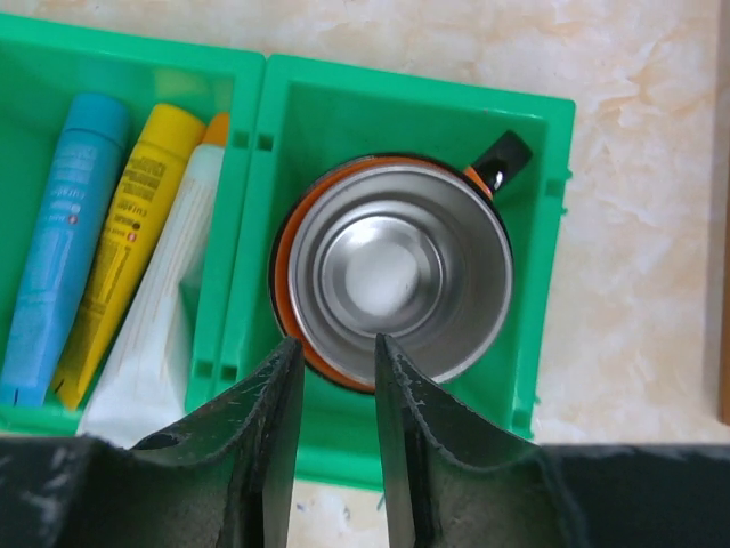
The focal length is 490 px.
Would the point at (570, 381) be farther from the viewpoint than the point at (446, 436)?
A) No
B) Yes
B
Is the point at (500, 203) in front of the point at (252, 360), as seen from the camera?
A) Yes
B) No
B
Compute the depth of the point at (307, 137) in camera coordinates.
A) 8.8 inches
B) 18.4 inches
A
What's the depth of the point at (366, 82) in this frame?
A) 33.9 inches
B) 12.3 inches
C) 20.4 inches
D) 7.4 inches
D
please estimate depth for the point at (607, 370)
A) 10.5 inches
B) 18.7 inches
A
